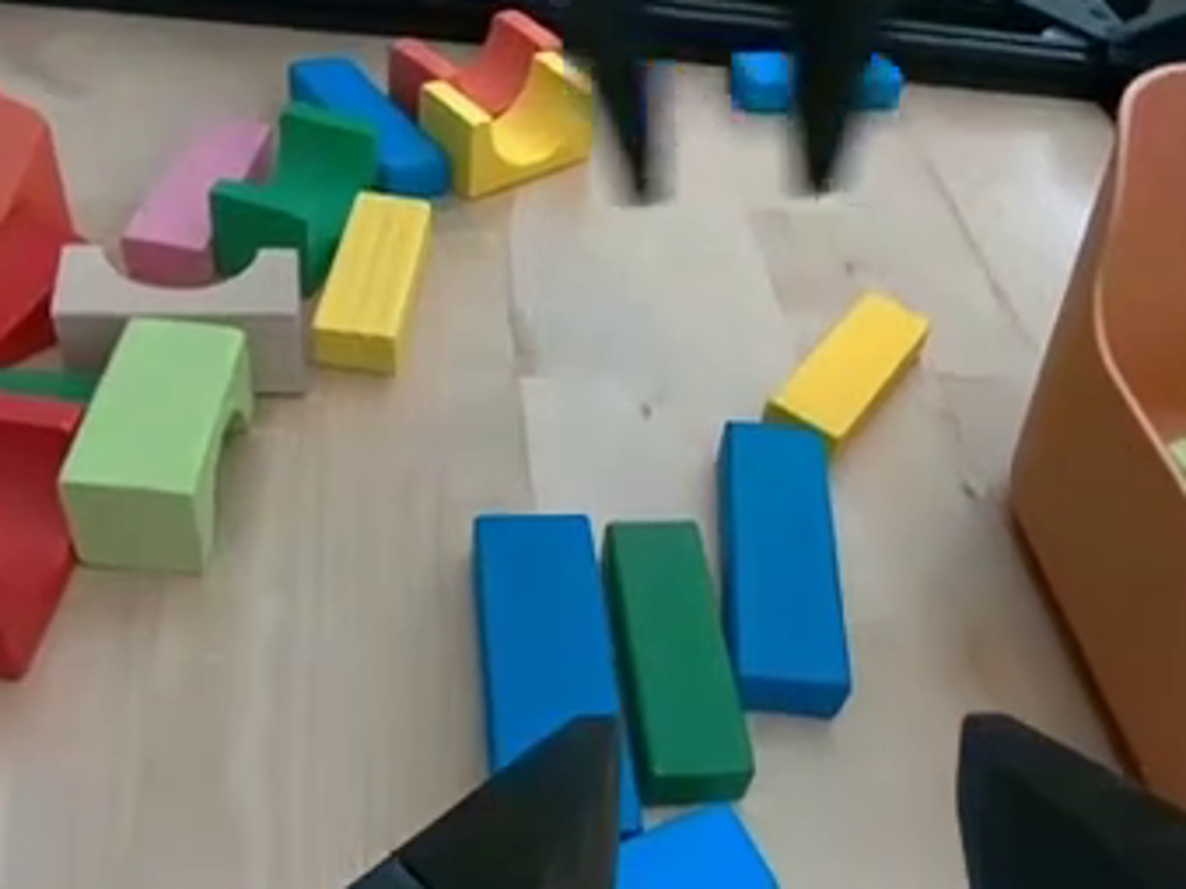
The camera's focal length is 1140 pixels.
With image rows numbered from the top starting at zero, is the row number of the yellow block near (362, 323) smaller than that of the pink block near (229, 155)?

no

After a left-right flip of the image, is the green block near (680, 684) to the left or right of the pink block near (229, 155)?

left

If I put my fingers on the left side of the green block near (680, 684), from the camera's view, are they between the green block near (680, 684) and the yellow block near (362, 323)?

yes

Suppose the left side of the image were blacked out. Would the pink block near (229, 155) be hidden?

yes

